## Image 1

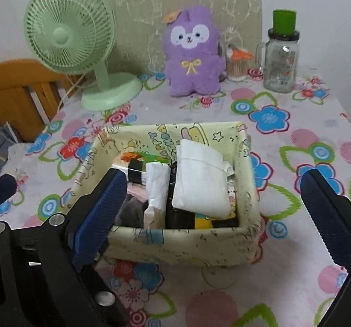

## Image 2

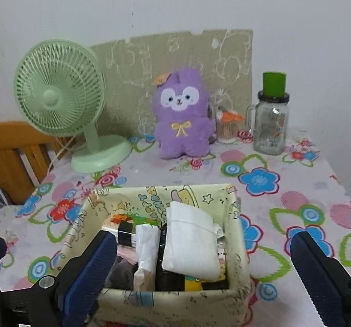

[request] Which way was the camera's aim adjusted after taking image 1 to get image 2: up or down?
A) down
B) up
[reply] B) up
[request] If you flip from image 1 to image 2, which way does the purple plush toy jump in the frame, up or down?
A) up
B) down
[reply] B) down
